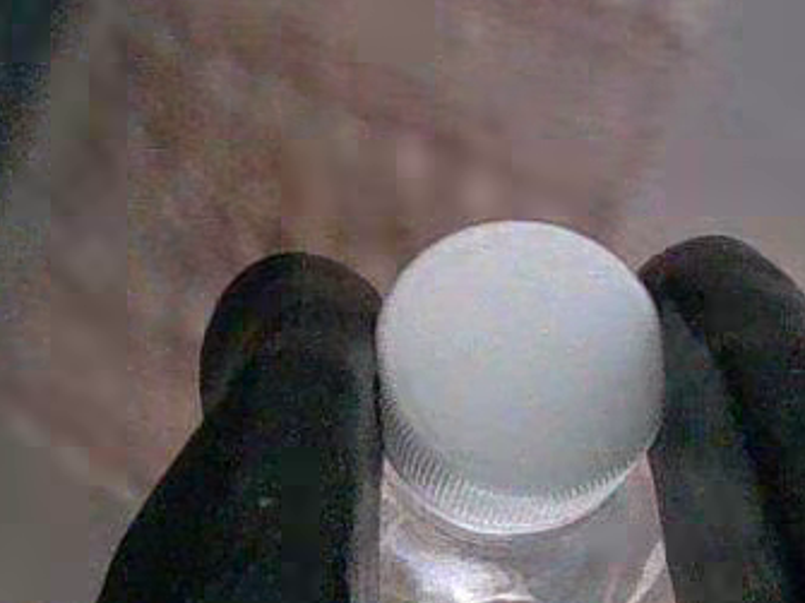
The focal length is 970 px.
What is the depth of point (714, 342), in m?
0.081
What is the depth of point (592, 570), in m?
0.109
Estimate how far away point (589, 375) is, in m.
0.090
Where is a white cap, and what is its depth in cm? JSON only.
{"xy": [517, 332], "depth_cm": 9.1}
